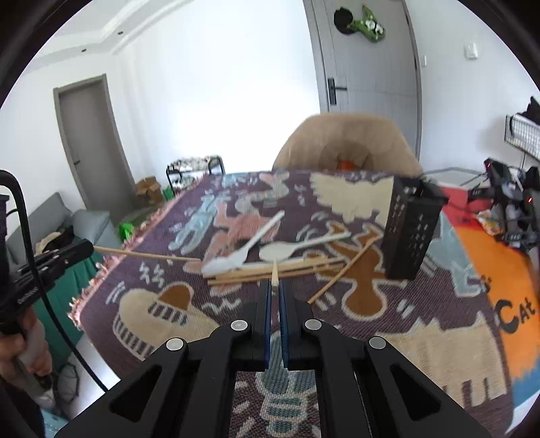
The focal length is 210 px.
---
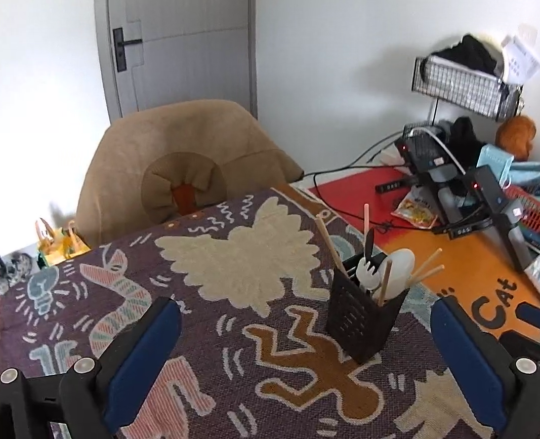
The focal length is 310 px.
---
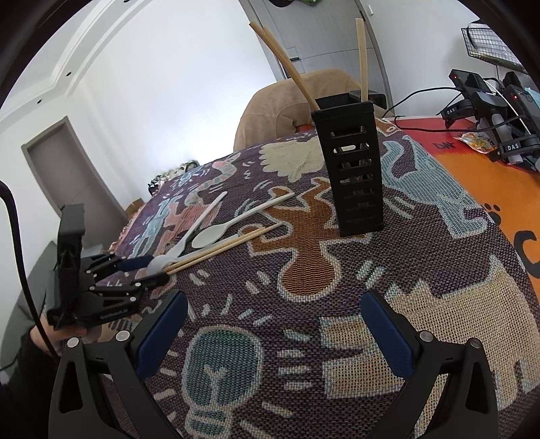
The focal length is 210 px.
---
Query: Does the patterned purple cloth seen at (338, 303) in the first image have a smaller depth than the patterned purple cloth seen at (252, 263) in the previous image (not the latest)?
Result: yes
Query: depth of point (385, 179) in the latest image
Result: around 9.4 inches
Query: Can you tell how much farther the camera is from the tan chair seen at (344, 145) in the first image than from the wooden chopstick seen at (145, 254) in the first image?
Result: around 13.0 inches
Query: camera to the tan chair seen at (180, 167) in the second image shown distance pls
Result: around 29.3 inches
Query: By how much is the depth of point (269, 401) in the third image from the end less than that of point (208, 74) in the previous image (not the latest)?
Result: 58.0 inches
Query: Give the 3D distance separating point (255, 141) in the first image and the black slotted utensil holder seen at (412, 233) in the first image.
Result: around 73.4 inches
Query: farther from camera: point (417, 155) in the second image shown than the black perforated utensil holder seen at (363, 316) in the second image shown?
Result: yes
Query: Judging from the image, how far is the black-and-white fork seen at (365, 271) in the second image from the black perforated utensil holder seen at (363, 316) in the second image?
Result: around 2.3 inches
